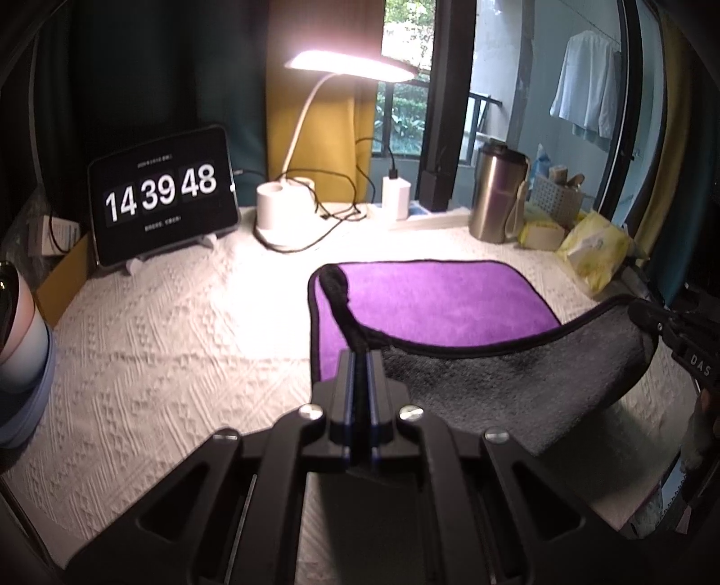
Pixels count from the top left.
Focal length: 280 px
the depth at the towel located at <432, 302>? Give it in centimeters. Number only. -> 30.5
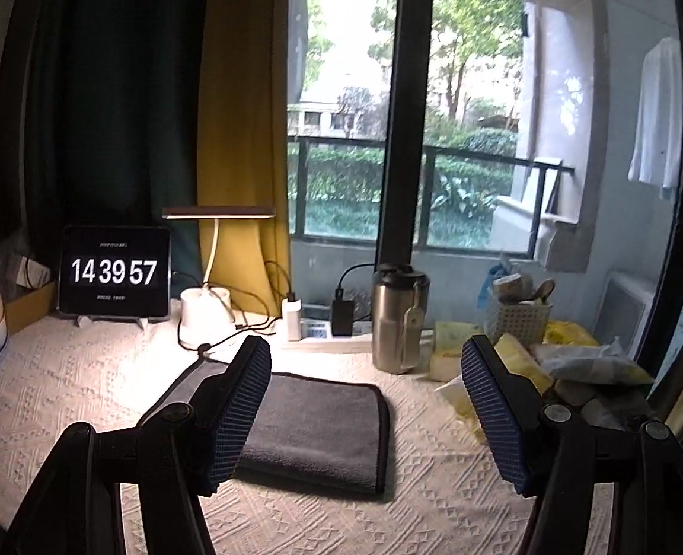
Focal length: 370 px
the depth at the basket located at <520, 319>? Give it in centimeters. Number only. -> 55.4
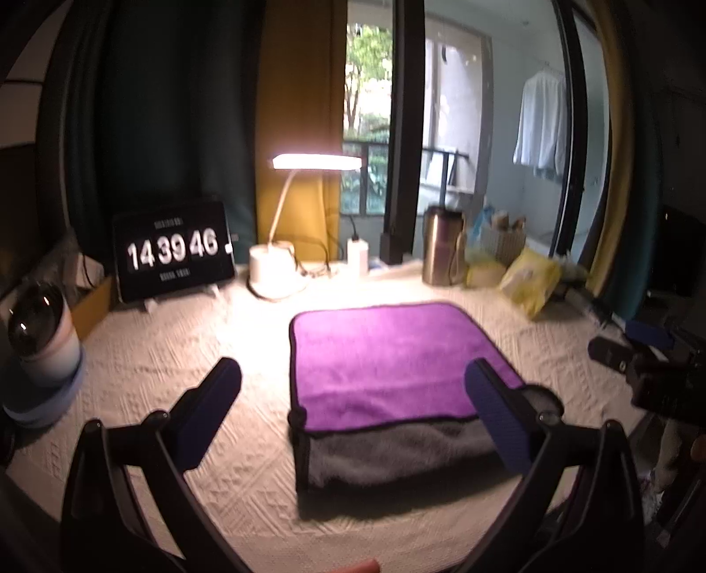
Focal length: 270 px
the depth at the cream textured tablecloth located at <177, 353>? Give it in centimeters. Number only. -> 32.1
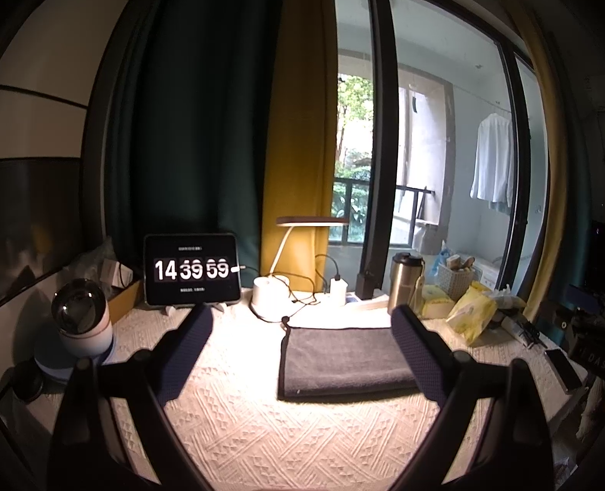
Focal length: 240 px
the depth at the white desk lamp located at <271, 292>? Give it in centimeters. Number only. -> 57.0
